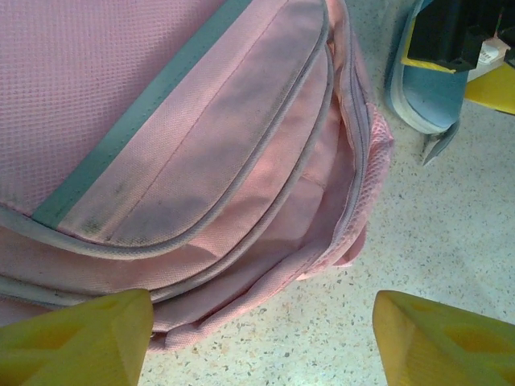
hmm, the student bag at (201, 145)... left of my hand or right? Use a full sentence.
The student bag at (201, 145) is positioned to the gripper's left.
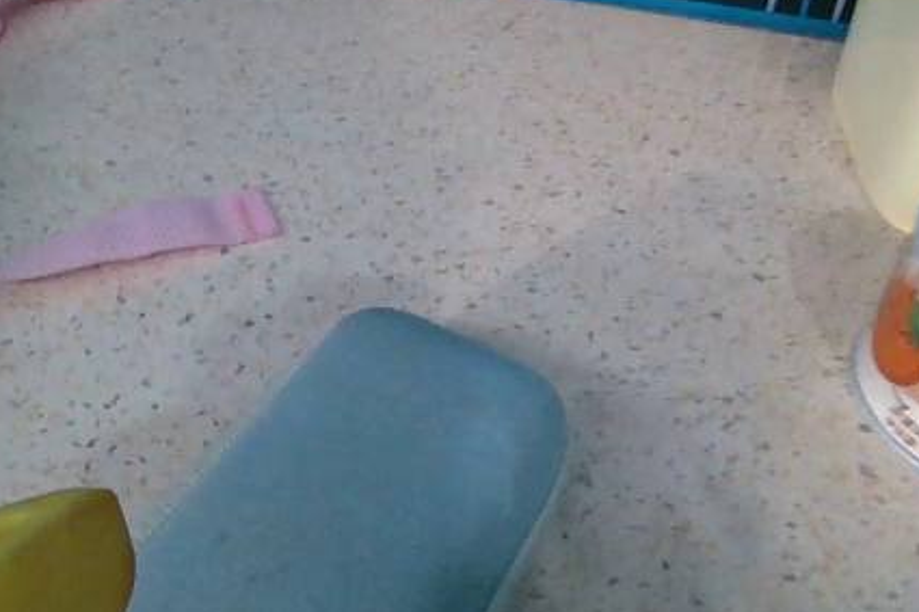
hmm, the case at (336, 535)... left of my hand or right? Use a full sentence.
The case at (336, 535) is positioned to the gripper's left.
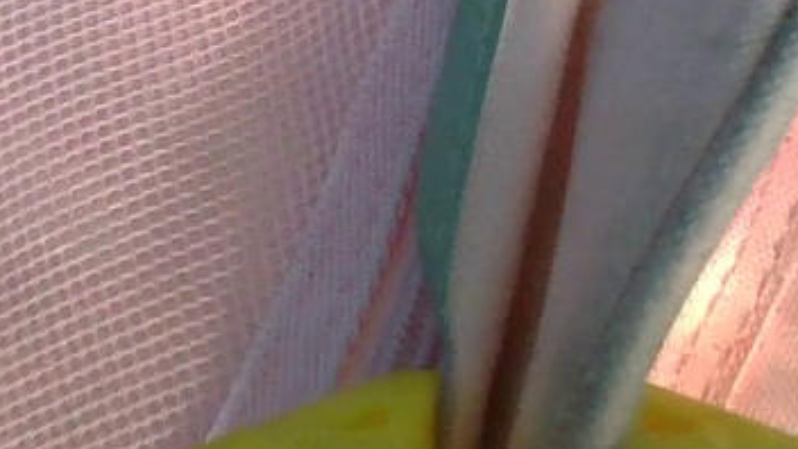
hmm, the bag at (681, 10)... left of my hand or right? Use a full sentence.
The bag at (681, 10) is positioned to the gripper's right.
